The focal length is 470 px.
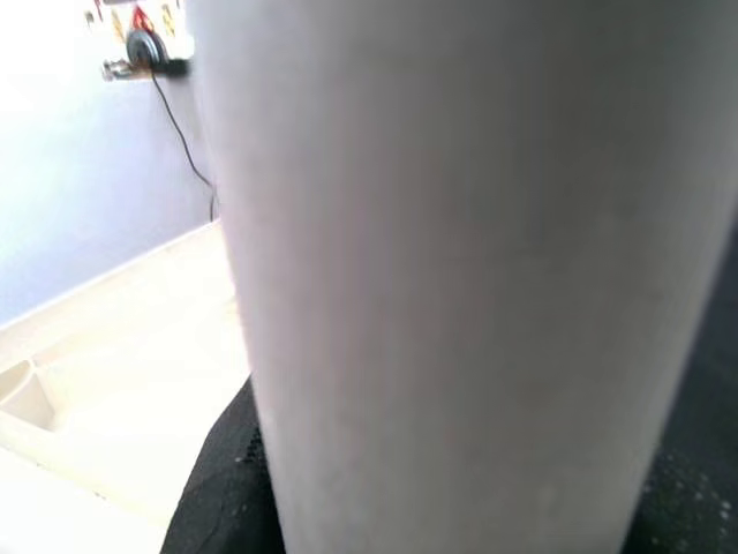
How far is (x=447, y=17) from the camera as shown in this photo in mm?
41

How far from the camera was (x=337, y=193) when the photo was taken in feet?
0.157

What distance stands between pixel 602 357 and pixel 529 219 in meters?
0.019

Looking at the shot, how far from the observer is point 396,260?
49 millimetres

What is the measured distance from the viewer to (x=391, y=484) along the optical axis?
2.37 inches

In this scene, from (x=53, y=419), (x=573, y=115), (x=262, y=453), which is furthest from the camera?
(x=53, y=419)

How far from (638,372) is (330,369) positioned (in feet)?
0.125

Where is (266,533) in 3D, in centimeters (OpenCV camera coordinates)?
(-1.4, 3.5, 6.1)

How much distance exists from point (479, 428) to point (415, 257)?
23mm

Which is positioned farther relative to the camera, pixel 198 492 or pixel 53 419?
pixel 53 419

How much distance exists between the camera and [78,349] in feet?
0.799

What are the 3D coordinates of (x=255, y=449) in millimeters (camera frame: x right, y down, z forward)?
(-17, 25, 66)

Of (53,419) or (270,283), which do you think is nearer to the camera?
(270,283)

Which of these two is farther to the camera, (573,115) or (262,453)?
(262,453)

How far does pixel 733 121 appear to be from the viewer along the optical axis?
0.157ft

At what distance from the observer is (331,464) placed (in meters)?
0.061

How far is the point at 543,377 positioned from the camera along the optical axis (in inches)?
2.05

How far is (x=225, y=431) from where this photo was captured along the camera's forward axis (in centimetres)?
6.9

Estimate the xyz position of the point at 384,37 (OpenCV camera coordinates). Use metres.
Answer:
(0.001, -0.022, 0.043)

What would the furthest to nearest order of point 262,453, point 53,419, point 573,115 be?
1. point 53,419
2. point 262,453
3. point 573,115

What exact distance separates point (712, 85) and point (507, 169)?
0.077ft

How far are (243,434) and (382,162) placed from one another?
0.149 ft

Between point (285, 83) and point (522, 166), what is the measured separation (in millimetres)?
25
